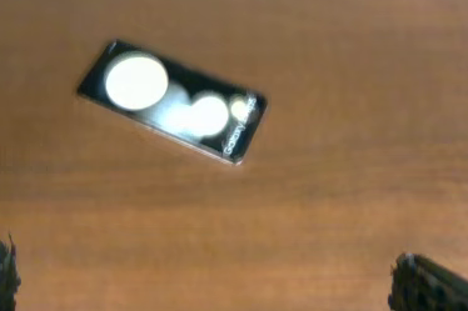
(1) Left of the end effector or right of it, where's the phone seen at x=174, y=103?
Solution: left
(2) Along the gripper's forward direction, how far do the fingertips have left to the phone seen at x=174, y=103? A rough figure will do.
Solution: approximately 11 in
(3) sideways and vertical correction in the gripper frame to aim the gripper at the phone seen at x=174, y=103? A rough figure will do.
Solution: left by 1 in, then down by 3 in
